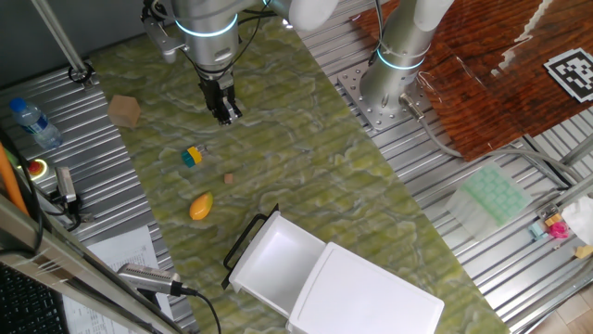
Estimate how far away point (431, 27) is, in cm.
97.3
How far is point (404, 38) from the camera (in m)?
1.00
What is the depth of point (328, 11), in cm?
65.7
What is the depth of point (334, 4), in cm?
65.7
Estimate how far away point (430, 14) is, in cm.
91.9
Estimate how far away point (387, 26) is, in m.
1.02
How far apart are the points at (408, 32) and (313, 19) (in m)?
0.42
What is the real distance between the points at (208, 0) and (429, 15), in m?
0.52
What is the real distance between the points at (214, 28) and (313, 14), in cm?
15.8
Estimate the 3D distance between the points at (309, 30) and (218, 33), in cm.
14.8
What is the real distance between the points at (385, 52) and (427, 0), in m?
0.21
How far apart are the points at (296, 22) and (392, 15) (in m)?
0.44
